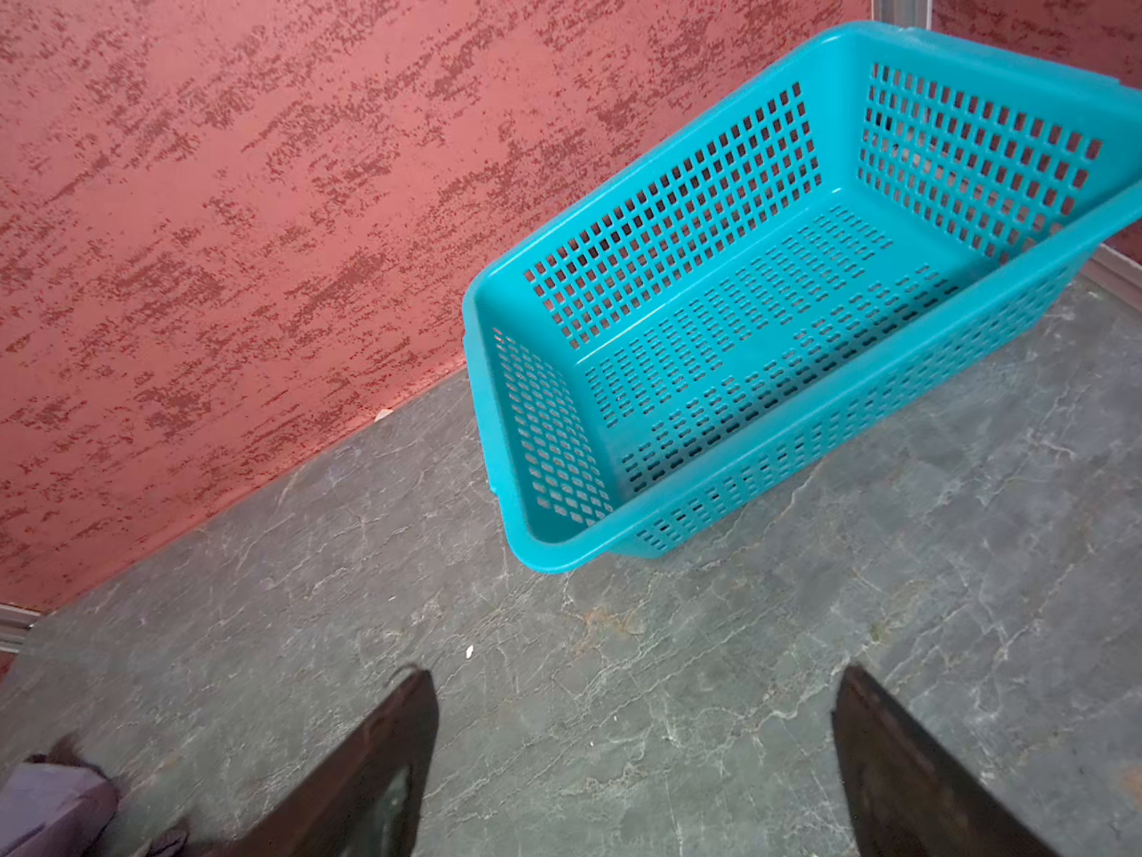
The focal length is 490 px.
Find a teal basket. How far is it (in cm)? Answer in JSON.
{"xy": [870, 215], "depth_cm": 39.3}
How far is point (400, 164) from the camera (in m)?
0.404
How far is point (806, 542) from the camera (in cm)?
28.6
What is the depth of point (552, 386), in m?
0.391
